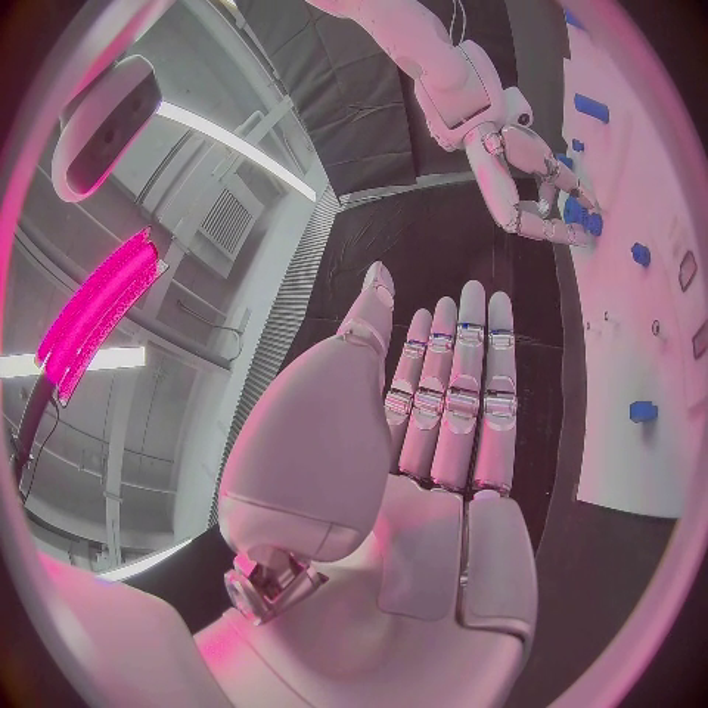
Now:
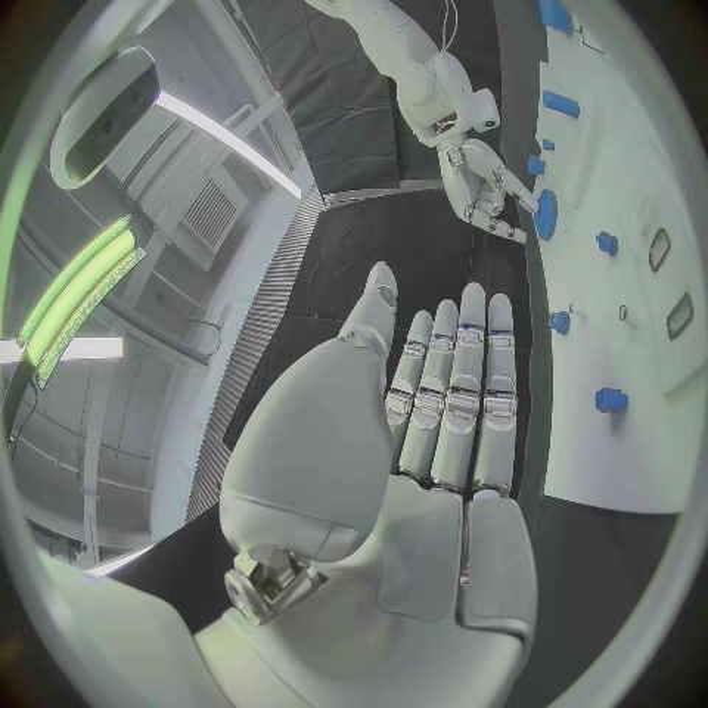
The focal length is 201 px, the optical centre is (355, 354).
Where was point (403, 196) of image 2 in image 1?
[420, 193]
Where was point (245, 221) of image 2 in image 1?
[261, 227]
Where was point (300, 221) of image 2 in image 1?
[316, 224]
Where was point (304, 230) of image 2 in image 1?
[321, 232]
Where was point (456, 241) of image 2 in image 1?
[476, 236]
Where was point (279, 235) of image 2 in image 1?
[296, 238]
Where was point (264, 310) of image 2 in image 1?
[284, 314]
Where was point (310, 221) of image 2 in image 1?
[326, 223]
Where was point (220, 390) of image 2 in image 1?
[243, 393]
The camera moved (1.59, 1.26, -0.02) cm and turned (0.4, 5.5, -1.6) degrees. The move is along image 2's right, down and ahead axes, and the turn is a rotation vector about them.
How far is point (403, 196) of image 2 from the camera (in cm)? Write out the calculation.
In image 1: (420, 193)
Lens distortion: too large to triangulate
Depth by eye ≈ 107.0 cm
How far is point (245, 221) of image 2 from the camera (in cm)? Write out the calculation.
In image 1: (261, 227)
Lens distortion: too large to triangulate
Depth by eye ≈ 200.8 cm
